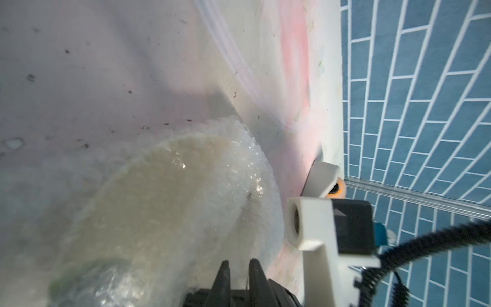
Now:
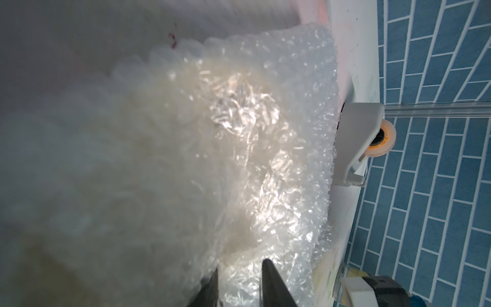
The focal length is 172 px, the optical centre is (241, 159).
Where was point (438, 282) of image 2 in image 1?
out of view
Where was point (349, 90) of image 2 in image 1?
[319, 152]
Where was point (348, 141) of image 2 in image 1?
[314, 186]
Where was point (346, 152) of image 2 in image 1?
[312, 193]
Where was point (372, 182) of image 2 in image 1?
hidden
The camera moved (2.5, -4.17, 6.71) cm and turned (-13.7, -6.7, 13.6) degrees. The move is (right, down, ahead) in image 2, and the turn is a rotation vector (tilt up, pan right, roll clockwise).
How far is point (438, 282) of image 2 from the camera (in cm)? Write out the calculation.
Same point in image 1: out of view, so can't triangulate
Depth ≈ 49.1 cm
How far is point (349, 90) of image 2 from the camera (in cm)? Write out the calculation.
Same point in image 1: (319, 152)
Lens distortion: small
Without the rotation = (319, 152) rotated by (13.7, 6.7, -13.6) degrees = (340, 85)
Parallax in x = 340 - 349 = -9 px, too small to triangulate
Depth ≈ 26.1 cm
